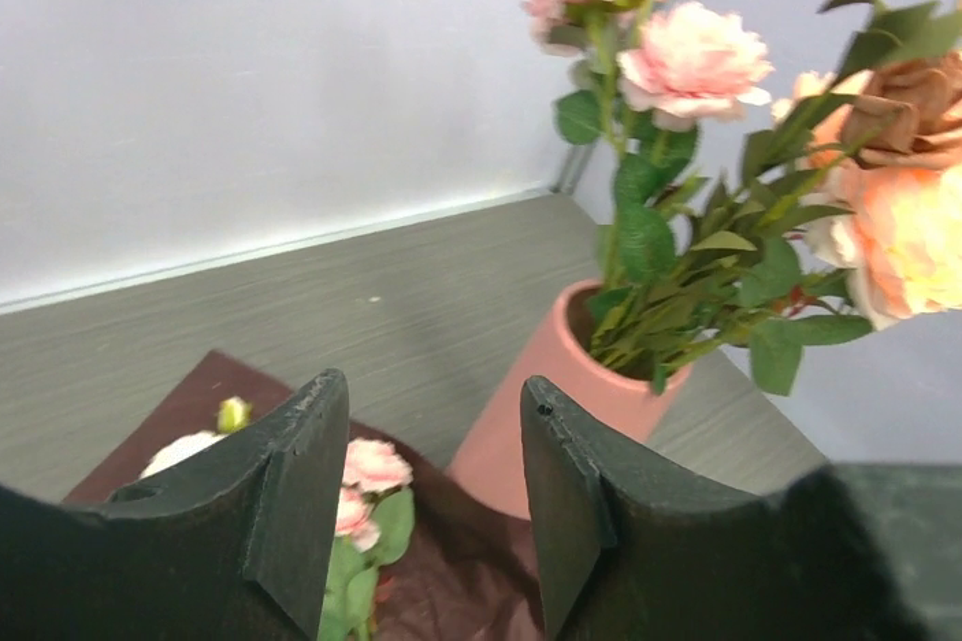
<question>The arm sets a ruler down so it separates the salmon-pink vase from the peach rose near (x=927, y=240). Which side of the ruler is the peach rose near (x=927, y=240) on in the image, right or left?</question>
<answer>Right</answer>
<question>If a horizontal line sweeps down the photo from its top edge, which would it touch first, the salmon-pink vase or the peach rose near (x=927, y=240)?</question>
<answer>The peach rose</answer>
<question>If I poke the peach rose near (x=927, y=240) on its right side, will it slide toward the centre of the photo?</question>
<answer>Yes</answer>
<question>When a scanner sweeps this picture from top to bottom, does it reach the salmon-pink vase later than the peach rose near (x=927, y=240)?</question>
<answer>Yes</answer>
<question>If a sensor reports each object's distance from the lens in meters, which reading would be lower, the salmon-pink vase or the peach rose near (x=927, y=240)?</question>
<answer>The peach rose</answer>
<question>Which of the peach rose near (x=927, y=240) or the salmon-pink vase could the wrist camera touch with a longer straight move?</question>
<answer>The salmon-pink vase</answer>
